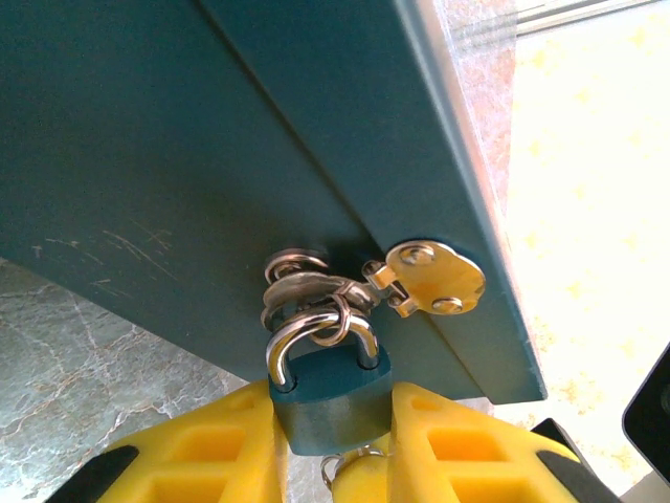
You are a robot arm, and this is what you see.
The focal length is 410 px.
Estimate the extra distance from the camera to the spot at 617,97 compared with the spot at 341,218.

51.2cm

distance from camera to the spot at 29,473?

10.9cm

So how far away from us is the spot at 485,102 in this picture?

45.8cm

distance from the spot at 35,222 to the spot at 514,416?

66.9cm

